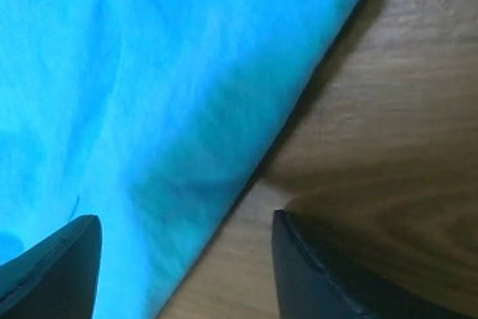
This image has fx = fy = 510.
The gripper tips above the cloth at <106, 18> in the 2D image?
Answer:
no
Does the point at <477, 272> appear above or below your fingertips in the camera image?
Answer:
below
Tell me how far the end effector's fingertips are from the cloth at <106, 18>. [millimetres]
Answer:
69 mm
